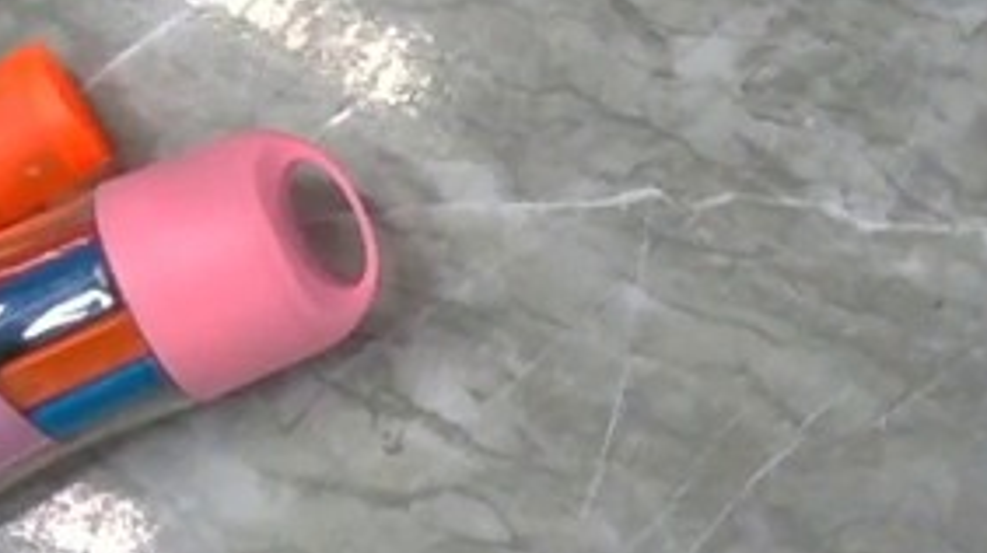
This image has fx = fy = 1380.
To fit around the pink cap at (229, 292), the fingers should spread 0.048m.
